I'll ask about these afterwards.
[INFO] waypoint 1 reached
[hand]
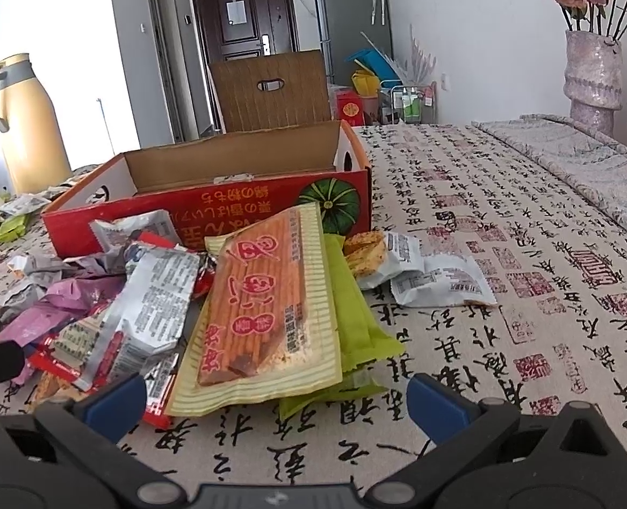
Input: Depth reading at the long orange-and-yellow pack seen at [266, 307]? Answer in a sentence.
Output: In camera coordinates, the long orange-and-yellow pack seen at [266, 307] has a depth of 22.9 centimetres.
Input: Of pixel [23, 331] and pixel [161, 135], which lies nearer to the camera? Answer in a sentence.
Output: Of pixel [23, 331] and pixel [161, 135], the shallower in depth is pixel [23, 331].
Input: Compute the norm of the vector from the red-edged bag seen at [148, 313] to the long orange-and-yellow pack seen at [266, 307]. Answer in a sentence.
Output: A straight line from the red-edged bag seen at [148, 313] to the long orange-and-yellow pack seen at [266, 307] would be 7.0 centimetres long.
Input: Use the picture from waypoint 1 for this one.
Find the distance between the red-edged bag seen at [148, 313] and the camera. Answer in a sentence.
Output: The distance from the camera to the red-edged bag seen at [148, 313] comes out to 21.9 centimetres.
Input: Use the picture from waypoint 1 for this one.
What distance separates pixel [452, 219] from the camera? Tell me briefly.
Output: The photo places pixel [452, 219] at a depth of 39.9 centimetres.
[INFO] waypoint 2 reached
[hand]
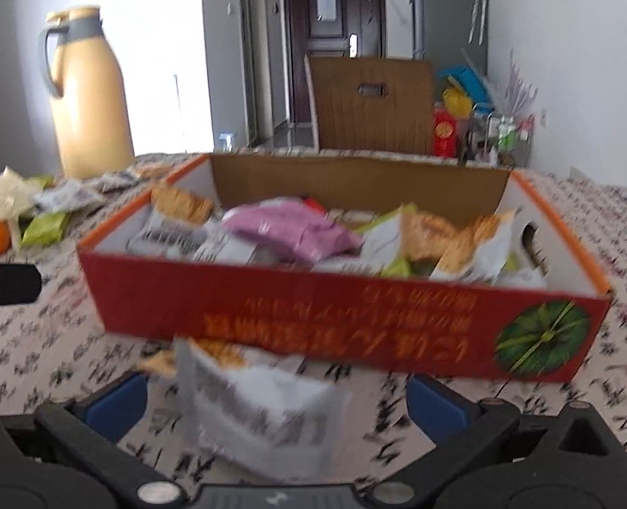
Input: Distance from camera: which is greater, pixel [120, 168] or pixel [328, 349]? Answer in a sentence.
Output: Between pixel [120, 168] and pixel [328, 349], the object deeper in the scene is pixel [120, 168].
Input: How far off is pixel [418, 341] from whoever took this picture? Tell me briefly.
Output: The distance from the camera to pixel [418, 341] is 21.0 centimetres.
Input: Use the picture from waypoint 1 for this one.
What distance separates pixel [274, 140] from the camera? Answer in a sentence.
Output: Seen from the camera, pixel [274, 140] lies at a depth of 53.8 centimetres.
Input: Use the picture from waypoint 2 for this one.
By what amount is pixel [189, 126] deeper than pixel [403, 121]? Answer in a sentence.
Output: Compared with pixel [403, 121], pixel [189, 126] is farther from the lens by 156.1 centimetres.
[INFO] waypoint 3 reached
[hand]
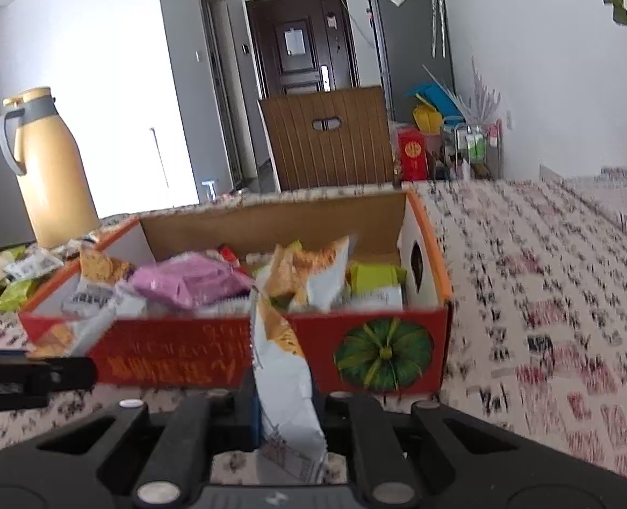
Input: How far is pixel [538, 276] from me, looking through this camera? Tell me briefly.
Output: Pixel [538, 276] is at a depth of 35.5 centimetres.
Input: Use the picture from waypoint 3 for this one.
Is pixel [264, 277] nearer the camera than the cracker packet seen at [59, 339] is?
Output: nope
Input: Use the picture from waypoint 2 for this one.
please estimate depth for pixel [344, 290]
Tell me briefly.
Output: Pixel [344, 290] appears at a camera distance of 19.9 centimetres.
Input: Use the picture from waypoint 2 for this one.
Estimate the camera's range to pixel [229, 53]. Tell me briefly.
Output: Along the camera's viewing axis, pixel [229, 53] is 289.6 centimetres out.
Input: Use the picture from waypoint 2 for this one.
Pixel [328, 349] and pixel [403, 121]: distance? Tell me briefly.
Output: The 3D distance between pixel [328, 349] and pixel [403, 121] comes to 107.2 centimetres.
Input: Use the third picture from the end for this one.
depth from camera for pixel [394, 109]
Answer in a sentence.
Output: Relative to the camera, pixel [394, 109] sits at a depth of 209.1 centimetres.
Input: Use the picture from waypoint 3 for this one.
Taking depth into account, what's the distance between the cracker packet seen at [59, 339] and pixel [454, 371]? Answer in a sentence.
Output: The vector from the cracker packet seen at [59, 339] to pixel [454, 371] has a length of 25.7 centimetres.
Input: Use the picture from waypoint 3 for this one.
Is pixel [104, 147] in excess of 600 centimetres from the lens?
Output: nope
